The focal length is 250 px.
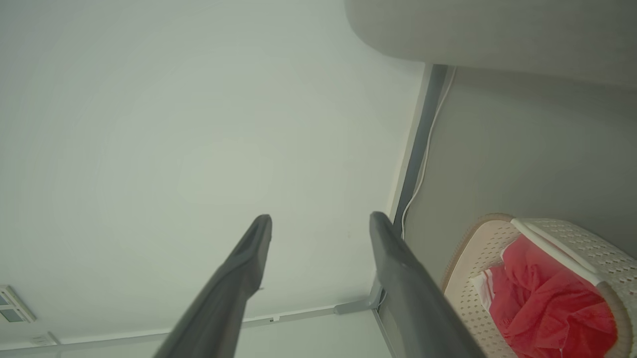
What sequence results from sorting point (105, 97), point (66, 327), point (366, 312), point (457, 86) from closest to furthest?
1. point (105, 97)
2. point (457, 86)
3. point (66, 327)
4. point (366, 312)

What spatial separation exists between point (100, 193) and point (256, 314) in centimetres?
64.0

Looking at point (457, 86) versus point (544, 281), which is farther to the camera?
point (457, 86)

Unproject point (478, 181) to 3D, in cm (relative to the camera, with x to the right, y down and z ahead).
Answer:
(37.3, -3.8, 56.8)

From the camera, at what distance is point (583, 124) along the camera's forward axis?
1.191ft

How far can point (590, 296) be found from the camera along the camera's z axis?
30.3cm

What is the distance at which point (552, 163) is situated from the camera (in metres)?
0.412

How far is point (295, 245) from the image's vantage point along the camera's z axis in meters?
0.824

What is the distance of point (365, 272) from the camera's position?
965 mm

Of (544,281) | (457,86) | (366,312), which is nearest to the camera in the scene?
(544,281)

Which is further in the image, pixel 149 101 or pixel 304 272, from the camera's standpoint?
pixel 304 272

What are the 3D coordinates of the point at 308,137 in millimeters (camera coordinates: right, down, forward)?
(-28, -165, 667)

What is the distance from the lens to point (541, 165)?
43.2cm

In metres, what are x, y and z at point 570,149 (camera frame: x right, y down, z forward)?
(0.411, -0.079, 0.385)

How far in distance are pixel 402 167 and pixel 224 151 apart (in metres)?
0.527

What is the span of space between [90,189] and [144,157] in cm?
16.0

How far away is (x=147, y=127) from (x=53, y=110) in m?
0.180

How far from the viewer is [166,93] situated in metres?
0.541

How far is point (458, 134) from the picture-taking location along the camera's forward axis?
623 mm

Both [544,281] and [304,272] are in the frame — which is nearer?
[544,281]

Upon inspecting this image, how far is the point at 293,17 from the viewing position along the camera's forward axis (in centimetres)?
53.6

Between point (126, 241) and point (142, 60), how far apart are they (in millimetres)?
478

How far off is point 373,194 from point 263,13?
22.28 inches
